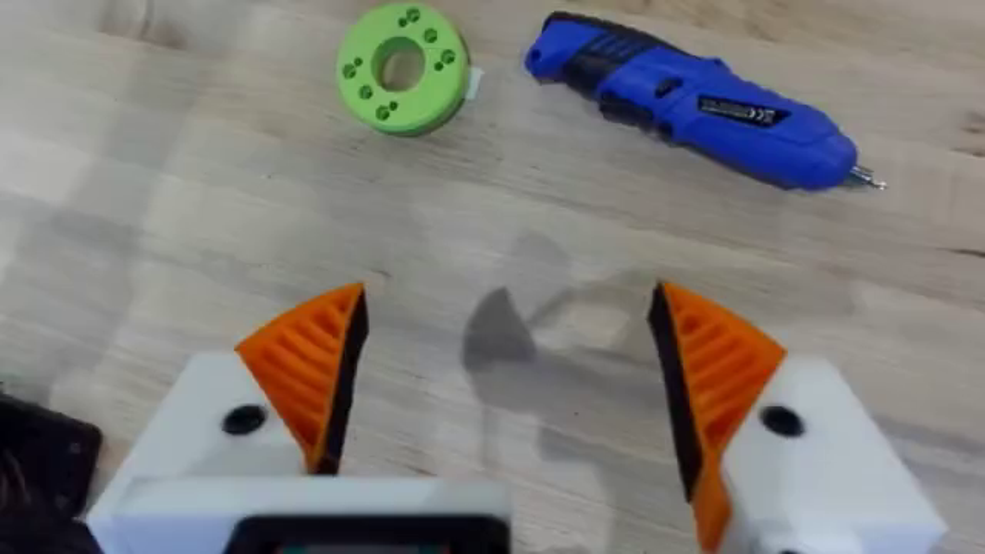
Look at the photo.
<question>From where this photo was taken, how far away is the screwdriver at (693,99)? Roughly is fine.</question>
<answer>32 centimetres</answer>
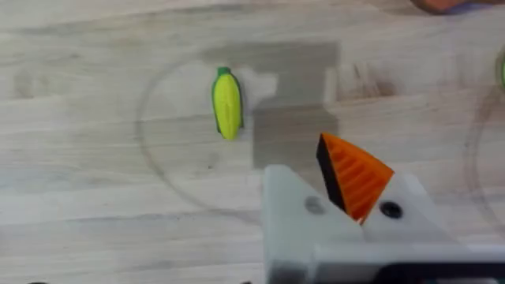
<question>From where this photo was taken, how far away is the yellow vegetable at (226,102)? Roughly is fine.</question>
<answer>35 centimetres</answer>
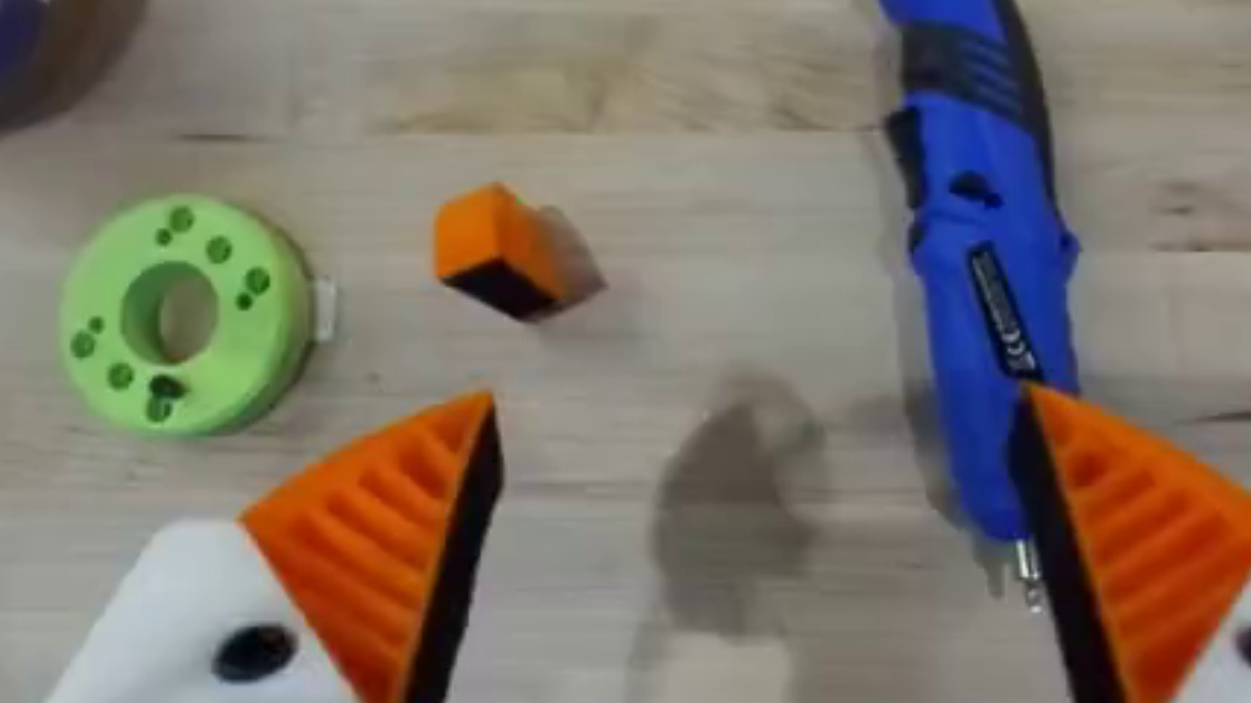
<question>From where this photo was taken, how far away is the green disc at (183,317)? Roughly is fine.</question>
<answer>41 centimetres</answer>
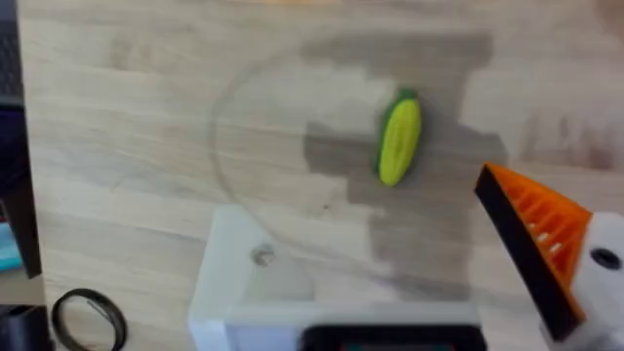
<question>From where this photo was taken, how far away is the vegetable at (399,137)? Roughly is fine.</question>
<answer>32 centimetres</answer>
